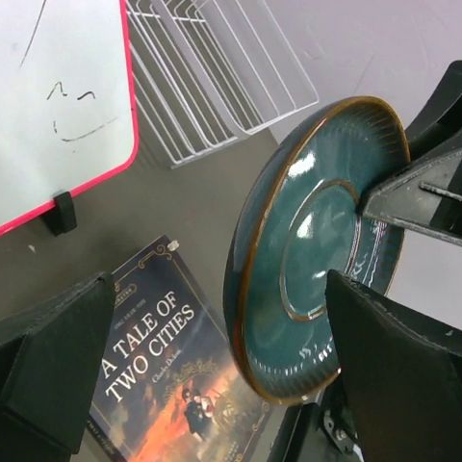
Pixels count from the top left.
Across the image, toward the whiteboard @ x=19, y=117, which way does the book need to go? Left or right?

left

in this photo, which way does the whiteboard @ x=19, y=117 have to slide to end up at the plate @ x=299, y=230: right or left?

right

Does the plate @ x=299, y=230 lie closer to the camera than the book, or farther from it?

closer

